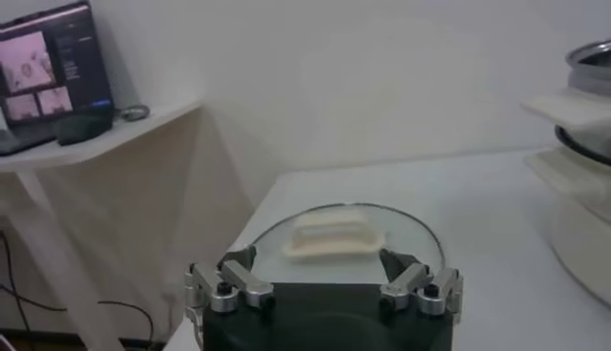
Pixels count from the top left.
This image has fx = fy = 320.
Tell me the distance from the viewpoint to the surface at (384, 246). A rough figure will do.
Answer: It's roughly 40 centimeters from the lens.
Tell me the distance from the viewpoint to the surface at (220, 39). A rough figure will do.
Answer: It's roughly 67 centimeters from the lens.
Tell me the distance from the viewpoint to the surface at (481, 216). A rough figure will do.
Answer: It's roughly 46 centimeters from the lens.
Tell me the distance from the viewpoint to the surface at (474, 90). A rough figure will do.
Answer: It's roughly 60 centimeters from the lens.
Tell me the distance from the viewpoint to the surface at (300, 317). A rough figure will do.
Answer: It's roughly 14 centimeters from the lens.
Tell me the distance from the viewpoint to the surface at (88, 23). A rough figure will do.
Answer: It's roughly 69 centimeters from the lens.
